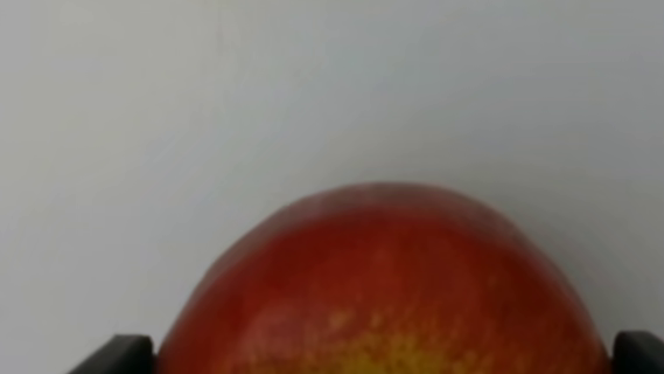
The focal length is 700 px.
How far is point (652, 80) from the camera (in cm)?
15.9
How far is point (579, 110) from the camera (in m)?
0.16
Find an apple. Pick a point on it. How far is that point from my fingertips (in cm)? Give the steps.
Where the fingertips would meet: pixel (390, 371), depth ≈ 12.0 cm
Apple: pixel (381, 338), depth ≈ 9.7 cm
Ahead = object depth − fingertip depth = 9.7 − 12.0 = -2.3 cm
Right of the fingertips ≈ -0.2 cm
Down from the fingertips ≈ -1.0 cm
Straight-line distance = √(ahead² + right² + down²) = √((-2.3)² + (-0.2)² + (-1.0)²) = 2.5 cm
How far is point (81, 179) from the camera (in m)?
0.17
